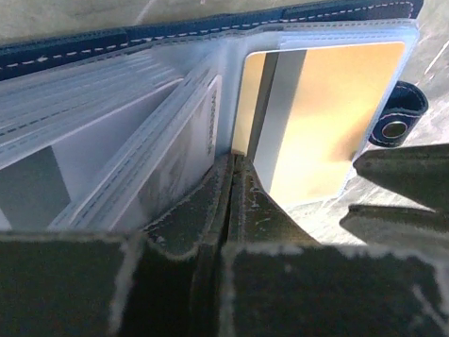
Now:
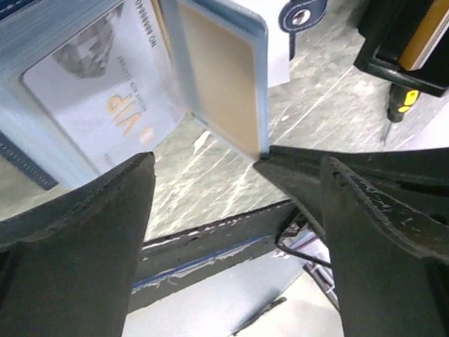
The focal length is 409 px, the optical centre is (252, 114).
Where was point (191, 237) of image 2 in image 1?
hidden
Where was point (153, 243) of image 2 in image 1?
hidden
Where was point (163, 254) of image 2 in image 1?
hidden
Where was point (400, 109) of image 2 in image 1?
out of view
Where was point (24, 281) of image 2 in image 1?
on the gripper
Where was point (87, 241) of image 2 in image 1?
on the gripper
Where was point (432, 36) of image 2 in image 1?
out of view
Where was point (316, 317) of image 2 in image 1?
out of view
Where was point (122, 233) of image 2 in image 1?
on the gripper
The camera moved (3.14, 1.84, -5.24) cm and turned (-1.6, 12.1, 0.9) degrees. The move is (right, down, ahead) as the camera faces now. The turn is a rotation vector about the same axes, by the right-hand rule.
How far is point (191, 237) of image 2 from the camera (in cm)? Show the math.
Same point in image 1: hidden, so can't triangulate
Depth ≈ 38.9 cm
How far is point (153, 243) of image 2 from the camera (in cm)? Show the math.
Same point in image 1: hidden, so can't triangulate
Depth ≈ 34.6 cm
